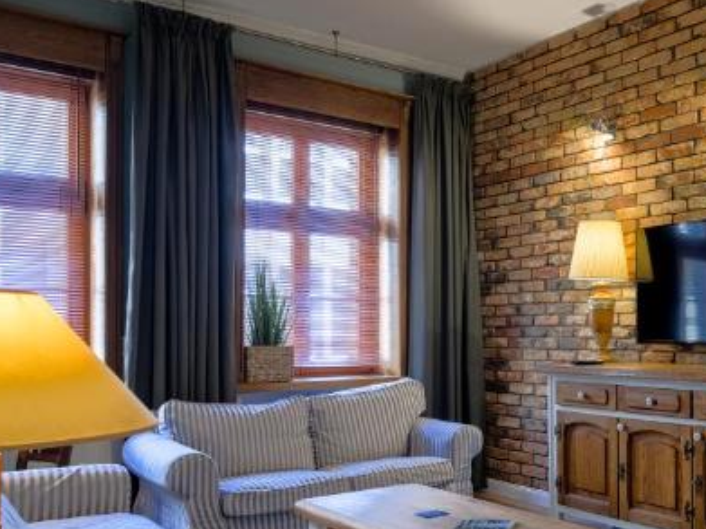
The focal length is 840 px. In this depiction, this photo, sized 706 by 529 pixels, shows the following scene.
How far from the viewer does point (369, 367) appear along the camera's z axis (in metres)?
5.54

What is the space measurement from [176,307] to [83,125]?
3.47 ft

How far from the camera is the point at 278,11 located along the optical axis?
495 cm

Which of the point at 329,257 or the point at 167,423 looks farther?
the point at 329,257

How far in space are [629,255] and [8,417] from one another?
3.84 m

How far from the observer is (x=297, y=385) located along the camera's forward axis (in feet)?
16.8

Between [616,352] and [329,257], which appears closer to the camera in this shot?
[616,352]

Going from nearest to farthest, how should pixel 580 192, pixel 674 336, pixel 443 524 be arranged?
pixel 443 524, pixel 674 336, pixel 580 192

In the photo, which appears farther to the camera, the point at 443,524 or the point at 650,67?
the point at 650,67

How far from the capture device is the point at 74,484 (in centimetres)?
349

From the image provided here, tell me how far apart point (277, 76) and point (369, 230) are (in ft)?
3.61

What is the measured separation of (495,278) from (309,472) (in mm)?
1987

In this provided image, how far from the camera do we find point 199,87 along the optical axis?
482cm

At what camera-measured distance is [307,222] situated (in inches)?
211

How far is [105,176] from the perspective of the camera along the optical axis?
4.72 m

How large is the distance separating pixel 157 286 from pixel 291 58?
1.61 metres

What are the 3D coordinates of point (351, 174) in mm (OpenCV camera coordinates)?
(30, -569, 5545)

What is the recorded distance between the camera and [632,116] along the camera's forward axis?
14.8ft

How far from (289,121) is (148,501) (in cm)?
235

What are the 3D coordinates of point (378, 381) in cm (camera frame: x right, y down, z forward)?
(19, 76, 543)

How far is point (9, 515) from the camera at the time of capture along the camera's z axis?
253 cm

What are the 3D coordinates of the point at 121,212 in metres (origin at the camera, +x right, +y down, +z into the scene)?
(-1.13, -0.25, 4.68)

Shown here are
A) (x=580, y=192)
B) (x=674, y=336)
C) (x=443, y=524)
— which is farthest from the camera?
(x=580, y=192)
